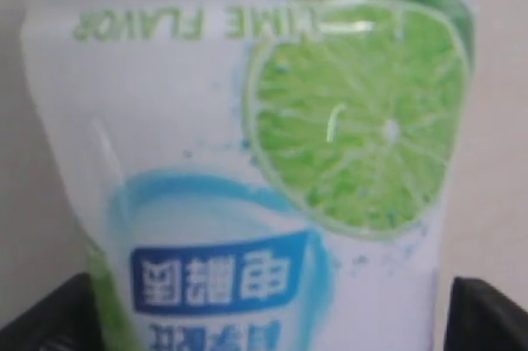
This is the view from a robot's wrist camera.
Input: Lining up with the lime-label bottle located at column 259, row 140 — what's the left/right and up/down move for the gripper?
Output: 0.2 in to the left; 2.0 in up
